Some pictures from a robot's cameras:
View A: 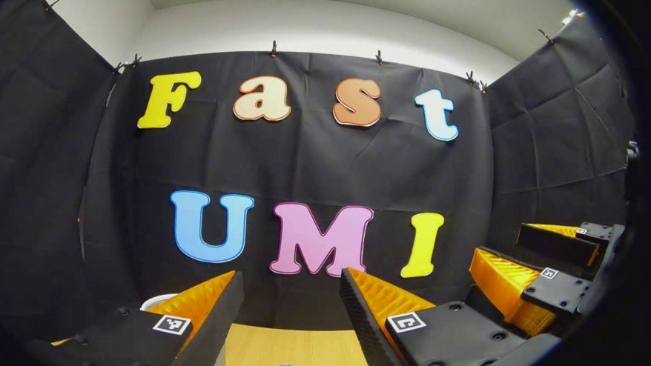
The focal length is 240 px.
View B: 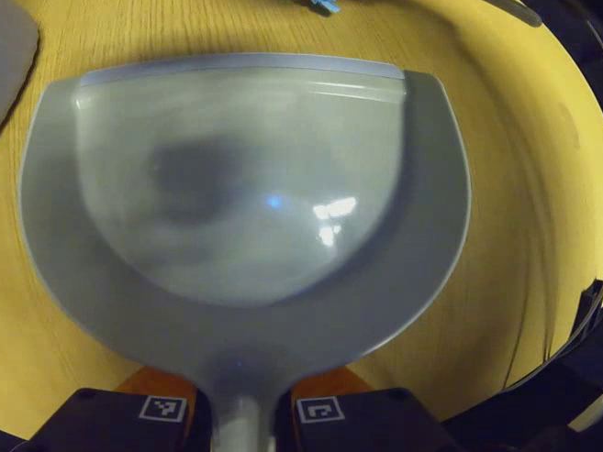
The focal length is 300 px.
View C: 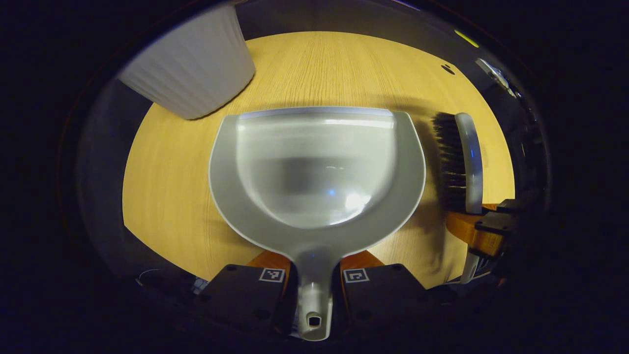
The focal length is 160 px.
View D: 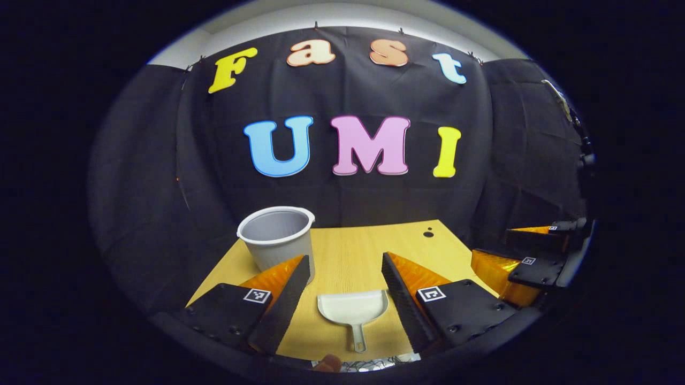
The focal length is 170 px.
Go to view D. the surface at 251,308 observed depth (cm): 6
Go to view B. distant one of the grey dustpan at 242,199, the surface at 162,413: grey dustpan at 242,199
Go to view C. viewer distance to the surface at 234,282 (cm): 6
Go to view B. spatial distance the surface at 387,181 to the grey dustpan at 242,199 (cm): 8
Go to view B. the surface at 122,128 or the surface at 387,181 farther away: surface at 387,181
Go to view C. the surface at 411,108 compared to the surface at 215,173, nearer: surface at 215,173
